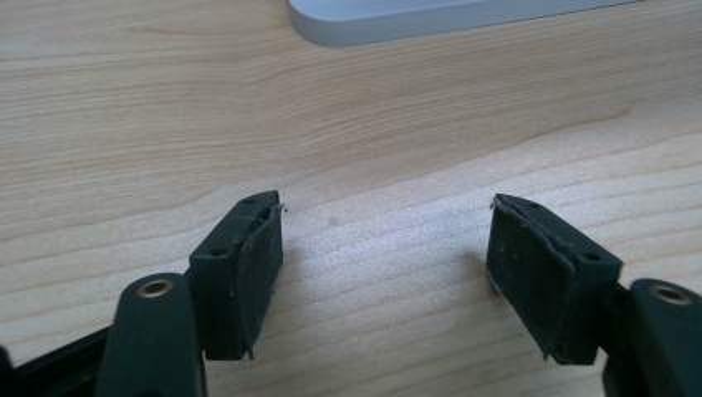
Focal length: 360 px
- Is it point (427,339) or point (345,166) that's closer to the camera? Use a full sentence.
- In the depth comparison of point (427,339) and point (345,166), the closer one is point (427,339).
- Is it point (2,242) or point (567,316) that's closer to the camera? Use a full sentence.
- In the depth comparison of point (2,242) and point (567,316), the closer one is point (567,316).
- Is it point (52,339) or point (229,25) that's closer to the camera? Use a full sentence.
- In the depth comparison of point (52,339) and point (229,25), the closer one is point (52,339).
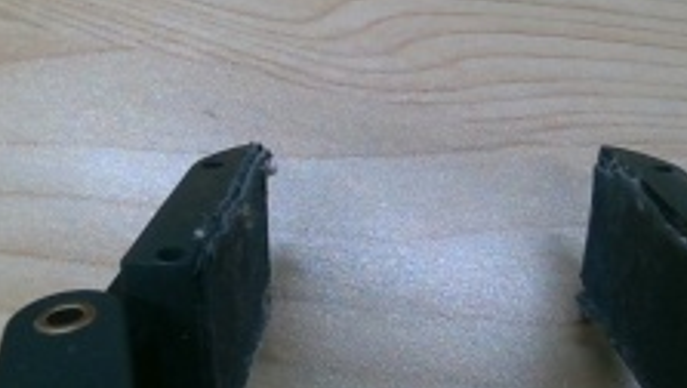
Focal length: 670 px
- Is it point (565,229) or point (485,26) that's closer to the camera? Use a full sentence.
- In the depth comparison of point (565,229) and point (485,26), the closer one is point (565,229).
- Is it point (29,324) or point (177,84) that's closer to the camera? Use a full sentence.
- In the depth comparison of point (29,324) and point (177,84), the closer one is point (29,324).
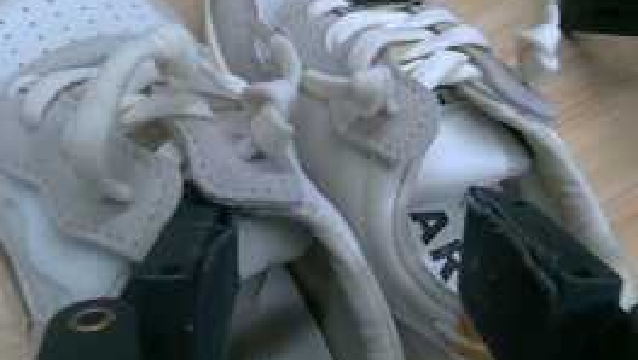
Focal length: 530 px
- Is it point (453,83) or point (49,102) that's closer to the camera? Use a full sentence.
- In the depth comparison of point (453,83) and point (49,102), the closer one is point (49,102).
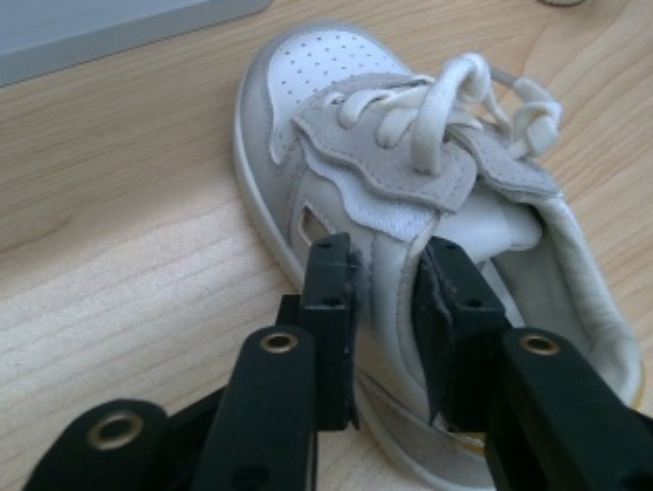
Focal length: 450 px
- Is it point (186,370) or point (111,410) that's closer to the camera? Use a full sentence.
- In the depth comparison of point (186,370) and point (111,410), the closer one is point (111,410).
